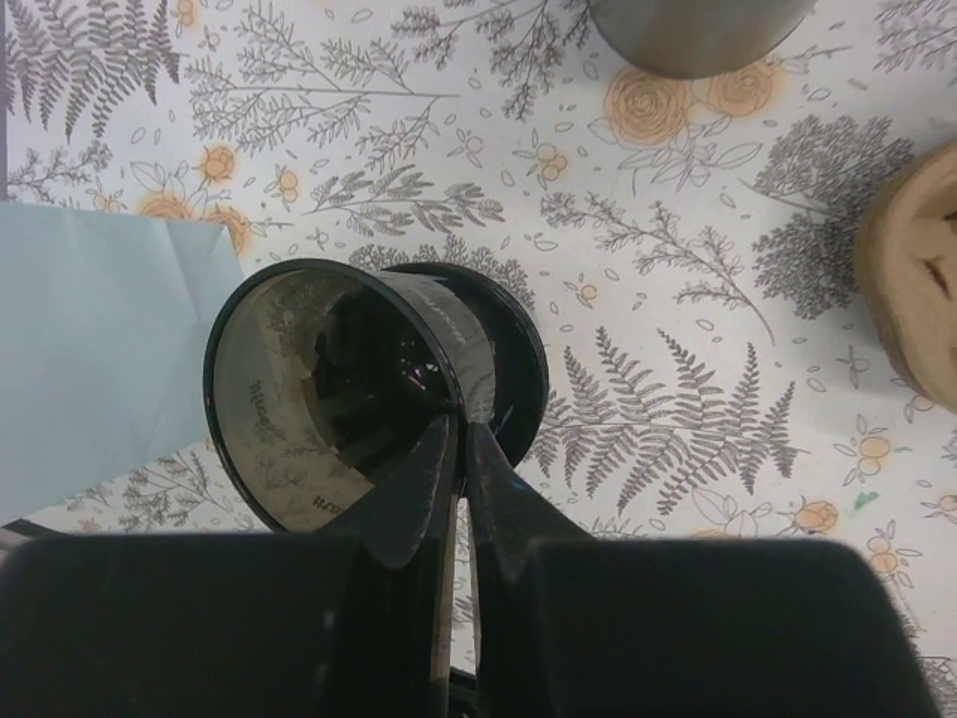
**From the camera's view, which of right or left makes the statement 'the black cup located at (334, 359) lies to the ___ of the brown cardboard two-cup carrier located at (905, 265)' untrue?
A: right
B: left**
A

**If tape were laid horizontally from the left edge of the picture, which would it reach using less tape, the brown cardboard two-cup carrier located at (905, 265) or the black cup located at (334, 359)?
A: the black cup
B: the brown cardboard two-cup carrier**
A

